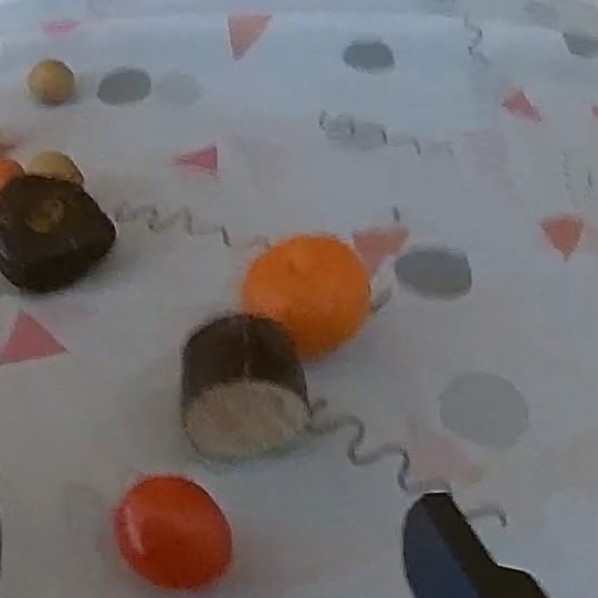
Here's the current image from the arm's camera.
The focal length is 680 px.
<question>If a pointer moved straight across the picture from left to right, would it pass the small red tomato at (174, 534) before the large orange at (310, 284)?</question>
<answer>Yes</answer>
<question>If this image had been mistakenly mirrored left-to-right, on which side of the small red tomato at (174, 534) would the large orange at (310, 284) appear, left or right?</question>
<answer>Left</answer>
